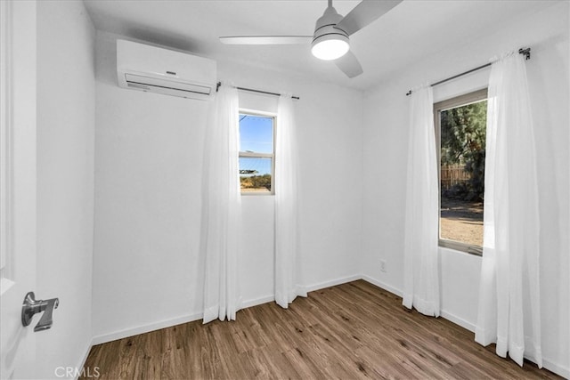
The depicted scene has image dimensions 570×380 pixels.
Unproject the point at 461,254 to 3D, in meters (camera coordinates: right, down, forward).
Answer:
(1.69, 0.62, 2.40)

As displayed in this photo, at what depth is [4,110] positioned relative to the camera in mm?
574

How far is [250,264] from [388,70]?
106 inches

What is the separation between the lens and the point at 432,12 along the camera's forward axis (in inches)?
75.5

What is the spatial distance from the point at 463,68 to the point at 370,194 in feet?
5.50

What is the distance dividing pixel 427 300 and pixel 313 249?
1309 mm

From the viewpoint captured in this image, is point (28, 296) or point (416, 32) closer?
point (28, 296)

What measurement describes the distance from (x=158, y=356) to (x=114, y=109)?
2035 mm

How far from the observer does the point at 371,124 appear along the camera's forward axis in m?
3.39

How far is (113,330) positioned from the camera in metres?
2.15

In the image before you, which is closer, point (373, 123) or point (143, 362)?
point (143, 362)

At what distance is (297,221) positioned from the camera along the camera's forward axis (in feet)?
9.64

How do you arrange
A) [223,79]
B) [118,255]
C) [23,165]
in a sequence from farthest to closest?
[223,79] > [118,255] > [23,165]

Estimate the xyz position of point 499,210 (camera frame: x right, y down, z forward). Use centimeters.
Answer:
(171, 16, 201)

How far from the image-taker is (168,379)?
1.73 metres

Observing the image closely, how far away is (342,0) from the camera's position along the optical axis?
1756 millimetres

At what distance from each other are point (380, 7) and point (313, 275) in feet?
9.11

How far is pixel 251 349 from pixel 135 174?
1.78 m

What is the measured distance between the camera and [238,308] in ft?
8.64

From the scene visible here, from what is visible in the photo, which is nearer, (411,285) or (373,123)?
(411,285)

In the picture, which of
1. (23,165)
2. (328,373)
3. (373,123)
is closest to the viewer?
(23,165)

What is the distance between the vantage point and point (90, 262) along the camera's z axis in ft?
6.66

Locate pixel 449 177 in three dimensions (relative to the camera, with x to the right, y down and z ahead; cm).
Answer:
(170, -13, 261)
